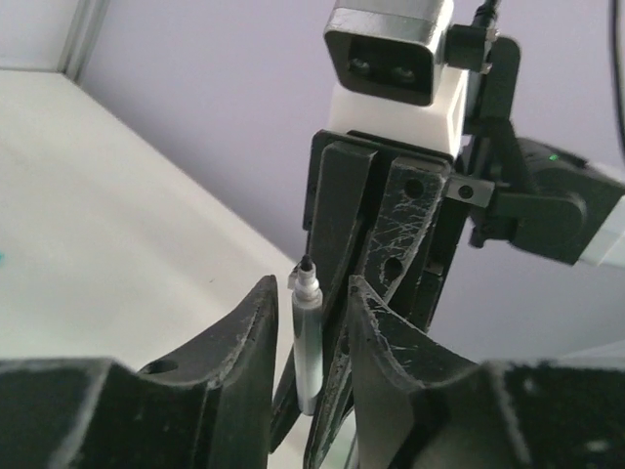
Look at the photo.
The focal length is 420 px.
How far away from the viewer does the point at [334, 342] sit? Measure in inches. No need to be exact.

Estimated at 7 inches.

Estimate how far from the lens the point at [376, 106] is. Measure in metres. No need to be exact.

That's 0.18 metres.

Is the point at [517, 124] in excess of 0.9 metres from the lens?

No

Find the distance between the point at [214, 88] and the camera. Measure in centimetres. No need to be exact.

About 69 centimetres from the camera.

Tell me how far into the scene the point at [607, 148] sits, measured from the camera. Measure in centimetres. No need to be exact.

Looks like 55 centimetres.

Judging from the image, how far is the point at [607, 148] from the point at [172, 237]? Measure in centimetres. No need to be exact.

The distance is about 59 centimetres.

